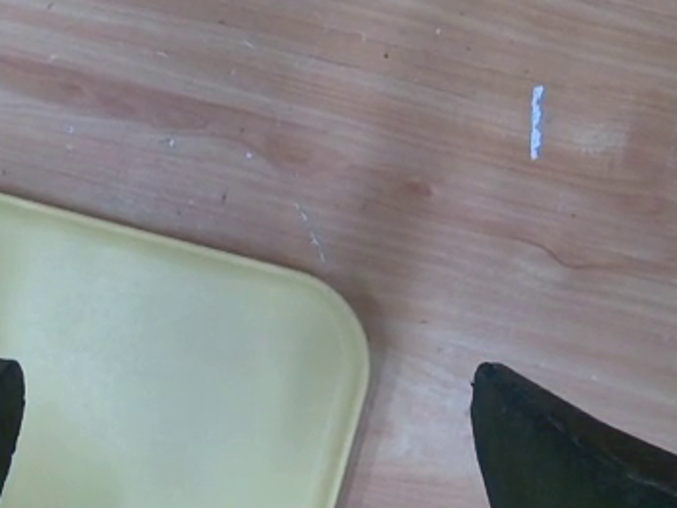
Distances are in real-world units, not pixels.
Distance (the point at (479, 292), the point at (609, 168)):
6.4 cm
measured depth of the point at (244, 322):
27.9 cm
the point at (63, 30) ↔ the point at (201, 436) distance:
16.2 cm
the point at (391, 277) observed depth:
28.2 cm
measured depth of the point at (479, 292):
28.2 cm
the point at (94, 183) depth from viewpoint:
28.1 cm
